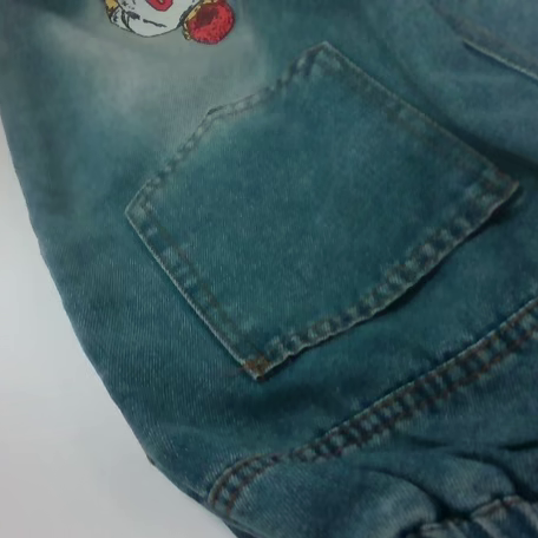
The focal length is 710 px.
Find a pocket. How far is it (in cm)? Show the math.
Location: (313, 197)
Opposite edges: (189, 301), (416, 110)
Size in pixels = √((416 - 189)² + (301 - 110)²) = 297 px
Actual size ≈ 11.9 cm
Depth = focal length · actual size / size in pixels = 710 · 11.9 / 297 = 28.4 cm
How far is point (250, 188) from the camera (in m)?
0.304
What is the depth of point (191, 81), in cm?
34.7
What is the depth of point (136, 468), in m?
0.254
